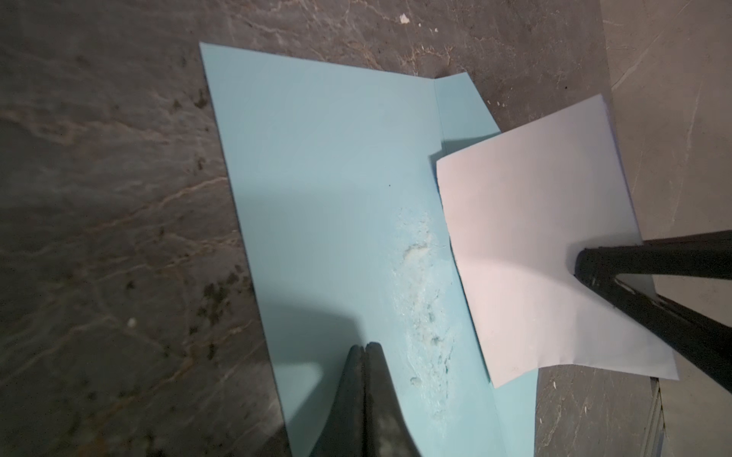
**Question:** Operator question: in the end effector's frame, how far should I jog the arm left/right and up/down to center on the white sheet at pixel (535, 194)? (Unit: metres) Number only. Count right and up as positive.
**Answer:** [0.085, 0.040]

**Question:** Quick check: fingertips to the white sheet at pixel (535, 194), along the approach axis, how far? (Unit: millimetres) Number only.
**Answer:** 54

